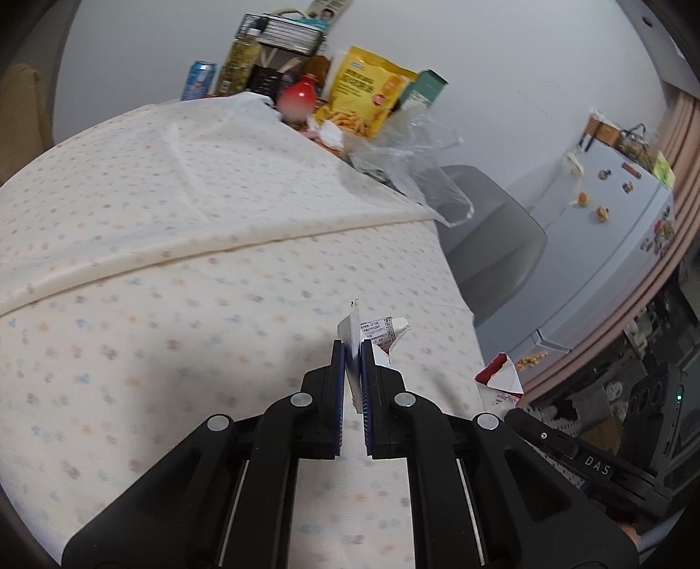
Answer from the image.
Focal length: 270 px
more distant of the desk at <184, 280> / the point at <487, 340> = The point at <487, 340>.
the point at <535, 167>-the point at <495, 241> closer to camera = The point at <495, 241>.
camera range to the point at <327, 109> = 645 mm.
